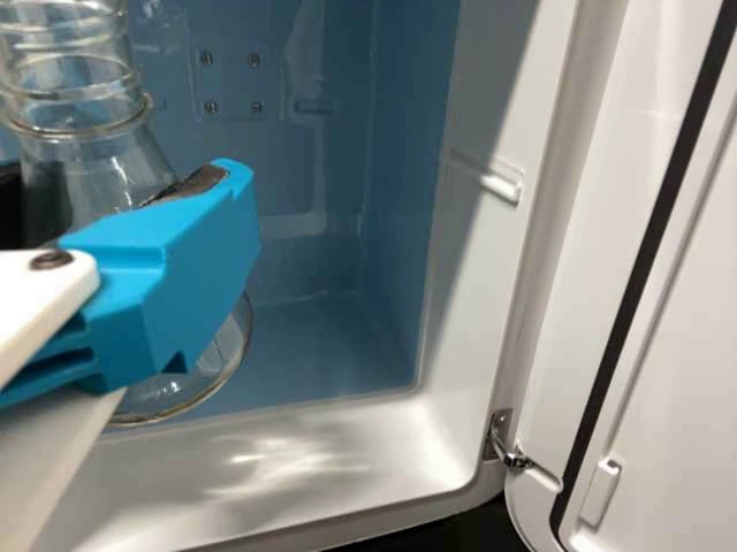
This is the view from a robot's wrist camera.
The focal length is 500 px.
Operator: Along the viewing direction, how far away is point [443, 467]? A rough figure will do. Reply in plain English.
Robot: It's roughly 28 cm from the lens.
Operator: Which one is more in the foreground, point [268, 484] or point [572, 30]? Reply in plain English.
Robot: Point [572, 30] is closer.
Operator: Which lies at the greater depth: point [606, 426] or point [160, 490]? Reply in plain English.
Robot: Farther: point [160, 490]
